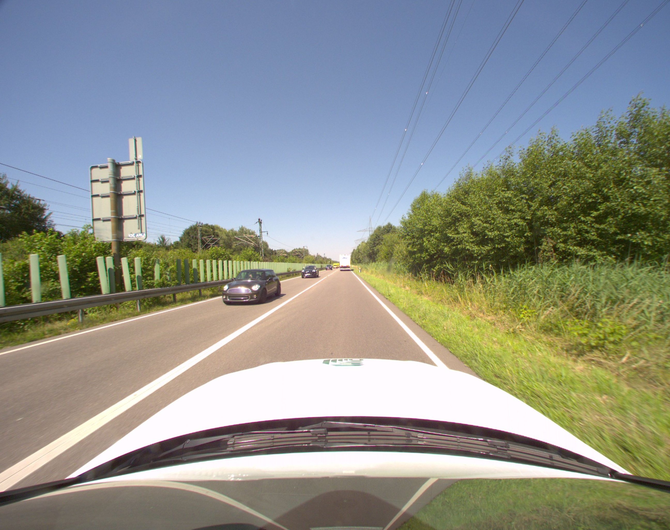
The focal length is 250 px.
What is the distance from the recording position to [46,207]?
110ft

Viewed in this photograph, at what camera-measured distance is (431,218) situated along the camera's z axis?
58.7 ft

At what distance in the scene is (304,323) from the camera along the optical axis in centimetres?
666

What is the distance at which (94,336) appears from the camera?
583 cm

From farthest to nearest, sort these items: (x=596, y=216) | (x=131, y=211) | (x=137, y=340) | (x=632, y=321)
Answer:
(x=131, y=211) > (x=596, y=216) > (x=137, y=340) > (x=632, y=321)

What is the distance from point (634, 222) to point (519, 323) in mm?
5217

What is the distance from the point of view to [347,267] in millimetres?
62124

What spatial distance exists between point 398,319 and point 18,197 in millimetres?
48823

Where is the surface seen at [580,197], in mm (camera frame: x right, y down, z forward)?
(7801, -2112, 8110)

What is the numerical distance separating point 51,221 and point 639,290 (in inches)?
2220

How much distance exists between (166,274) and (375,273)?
79.5ft

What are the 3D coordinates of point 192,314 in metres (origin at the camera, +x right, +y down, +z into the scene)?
(-4.79, 1.65, 8.18)

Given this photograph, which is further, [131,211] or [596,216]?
[131,211]

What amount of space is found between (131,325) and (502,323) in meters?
9.67

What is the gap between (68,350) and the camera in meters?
4.82

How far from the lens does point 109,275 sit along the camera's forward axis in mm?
8370

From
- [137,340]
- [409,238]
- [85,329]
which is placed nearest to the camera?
[137,340]

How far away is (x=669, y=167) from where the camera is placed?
6898mm

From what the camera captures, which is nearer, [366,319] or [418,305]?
[366,319]

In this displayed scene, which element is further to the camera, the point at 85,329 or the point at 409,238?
the point at 409,238

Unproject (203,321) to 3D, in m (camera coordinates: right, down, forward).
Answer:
(-3.90, 1.64, 7.19)

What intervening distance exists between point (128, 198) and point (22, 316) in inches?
245

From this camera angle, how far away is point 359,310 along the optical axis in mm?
8416
